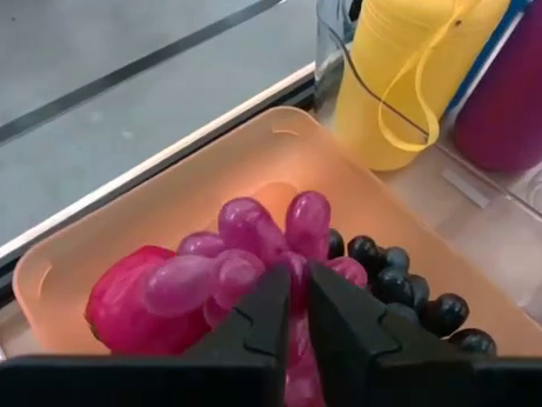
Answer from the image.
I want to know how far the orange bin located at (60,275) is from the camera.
~0.205 m
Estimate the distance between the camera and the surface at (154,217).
~0.243 m
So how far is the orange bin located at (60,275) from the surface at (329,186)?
~0.170 m
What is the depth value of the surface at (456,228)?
~0.278 m
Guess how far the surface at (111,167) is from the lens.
~1.322 m
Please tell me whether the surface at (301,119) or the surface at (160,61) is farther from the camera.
The surface at (160,61)
